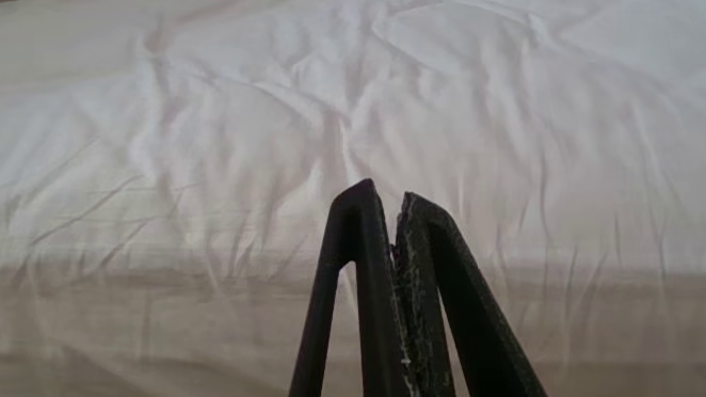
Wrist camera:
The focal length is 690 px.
Q: Range to point (518, 308)? A rough figure will do. Spell it out.
A: Forty centimetres.
Q: Camera distance of point (643, 261)? A rough figure will do. Spell it out.
A: Forty centimetres.
Q: Point (204, 250): more than 80 centimetres from the lens or not? Yes or no?
A: No.
Q: Give me the depth of point (558, 324). A rough figure will do. Spell it out.
A: Forty-one centimetres.
Q: Compute the depth of point (688, 308) in camera coordinates. A rough figure will do. Spell it out.
A: Forty centimetres.
Q: I'd like the distance from the camera to point (310, 216). A rough figure will do. Spell it out.
A: Forty-two centimetres.
Q: Along the viewing direction, how far away is point (83, 284)? A rough figure will do. Spell it out.
A: Forty-two centimetres.
